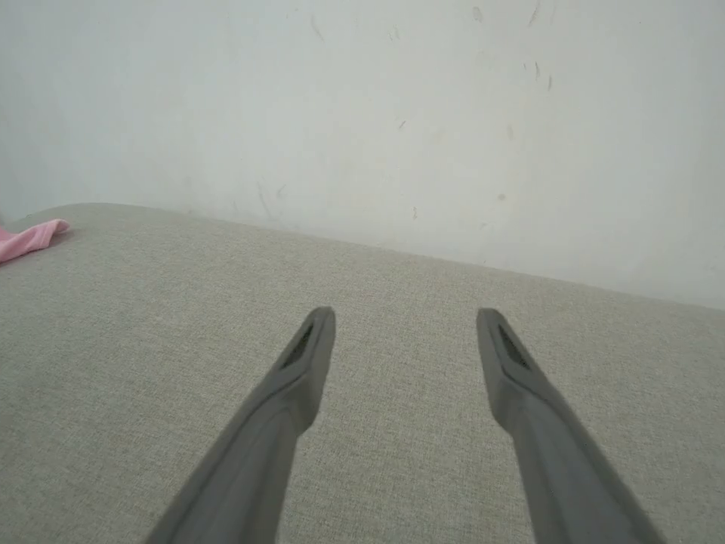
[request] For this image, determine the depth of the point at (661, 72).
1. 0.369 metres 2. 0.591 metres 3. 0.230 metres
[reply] 1
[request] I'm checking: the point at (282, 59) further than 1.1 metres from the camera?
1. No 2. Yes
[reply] 1
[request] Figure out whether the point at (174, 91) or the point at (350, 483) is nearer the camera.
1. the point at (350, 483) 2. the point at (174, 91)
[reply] 1
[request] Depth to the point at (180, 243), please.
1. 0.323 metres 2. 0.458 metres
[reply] 2
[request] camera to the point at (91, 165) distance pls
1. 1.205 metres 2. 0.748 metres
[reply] 2
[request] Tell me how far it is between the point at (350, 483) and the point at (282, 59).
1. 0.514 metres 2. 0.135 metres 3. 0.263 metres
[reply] 1
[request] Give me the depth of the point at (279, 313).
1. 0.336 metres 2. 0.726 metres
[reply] 1
